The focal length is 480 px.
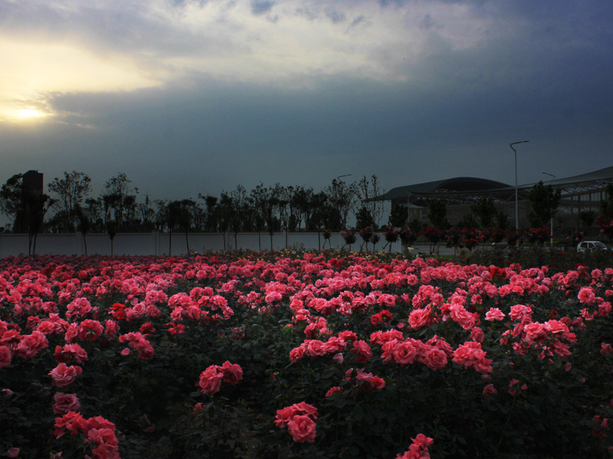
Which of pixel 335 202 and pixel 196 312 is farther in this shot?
pixel 335 202

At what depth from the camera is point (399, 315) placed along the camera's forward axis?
4.77 m

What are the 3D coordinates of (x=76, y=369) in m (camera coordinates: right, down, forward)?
(-1.35, 0.82, 2.88)

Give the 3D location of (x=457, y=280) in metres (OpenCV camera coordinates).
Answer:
(1.87, 0.63, 5.86)

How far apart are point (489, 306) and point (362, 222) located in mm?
33173

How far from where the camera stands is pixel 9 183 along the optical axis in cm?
3787

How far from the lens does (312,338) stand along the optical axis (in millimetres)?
3452

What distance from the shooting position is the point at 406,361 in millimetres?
2682

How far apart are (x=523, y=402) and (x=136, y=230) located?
4097 centimetres

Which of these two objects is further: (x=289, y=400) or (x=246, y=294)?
(x=246, y=294)

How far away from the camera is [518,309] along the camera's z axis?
3587 mm

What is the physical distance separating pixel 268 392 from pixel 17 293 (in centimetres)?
263

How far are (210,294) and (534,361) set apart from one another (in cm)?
274

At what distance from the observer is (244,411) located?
3.08 m

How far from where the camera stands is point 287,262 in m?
7.98

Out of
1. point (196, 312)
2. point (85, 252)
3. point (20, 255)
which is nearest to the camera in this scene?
point (196, 312)

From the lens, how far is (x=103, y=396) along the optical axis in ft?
10.9

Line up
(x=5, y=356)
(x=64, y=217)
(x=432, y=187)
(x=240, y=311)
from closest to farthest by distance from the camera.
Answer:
(x=5, y=356) → (x=240, y=311) → (x=64, y=217) → (x=432, y=187)

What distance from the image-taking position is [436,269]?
236 inches

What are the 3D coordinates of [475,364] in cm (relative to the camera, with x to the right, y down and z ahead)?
(98, 78, 272)

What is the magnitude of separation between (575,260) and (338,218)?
3613cm

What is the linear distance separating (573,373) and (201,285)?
469cm

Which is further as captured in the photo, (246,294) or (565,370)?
(246,294)
